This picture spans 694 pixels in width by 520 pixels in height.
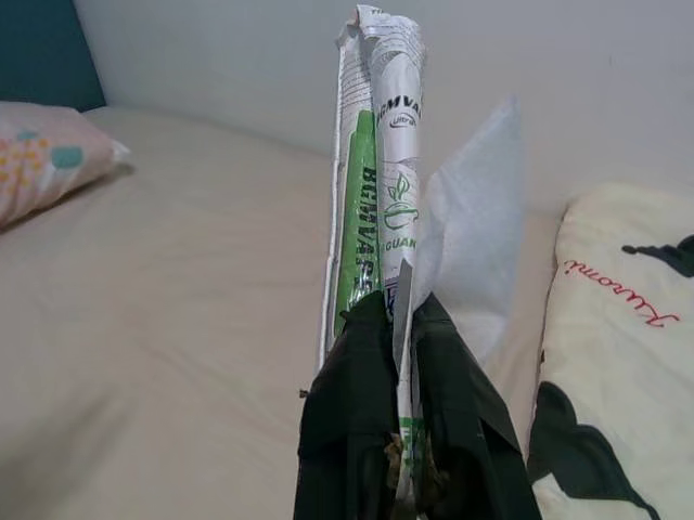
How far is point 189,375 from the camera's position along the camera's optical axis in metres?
0.516

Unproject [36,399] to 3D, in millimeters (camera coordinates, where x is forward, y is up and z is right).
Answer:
(487, -160, -345)

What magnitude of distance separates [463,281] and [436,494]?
0.052 meters

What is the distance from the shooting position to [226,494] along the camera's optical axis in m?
0.414

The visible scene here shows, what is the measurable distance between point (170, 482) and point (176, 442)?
4.1 cm

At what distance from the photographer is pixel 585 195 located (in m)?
0.755

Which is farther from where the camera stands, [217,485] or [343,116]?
[217,485]

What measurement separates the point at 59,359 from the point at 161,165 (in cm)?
49.0

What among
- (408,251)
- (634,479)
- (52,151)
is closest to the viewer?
(408,251)

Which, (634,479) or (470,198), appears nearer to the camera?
(470,198)

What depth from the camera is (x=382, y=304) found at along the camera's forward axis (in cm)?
9.2

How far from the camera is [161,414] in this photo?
1.561 feet

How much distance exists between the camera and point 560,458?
1.316 feet

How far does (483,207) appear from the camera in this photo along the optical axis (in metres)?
0.105

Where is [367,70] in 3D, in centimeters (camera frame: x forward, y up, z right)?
(14.2, 6.0, 0.6)

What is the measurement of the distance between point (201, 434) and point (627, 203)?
71.5 centimetres

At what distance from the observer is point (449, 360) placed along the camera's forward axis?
0.070m
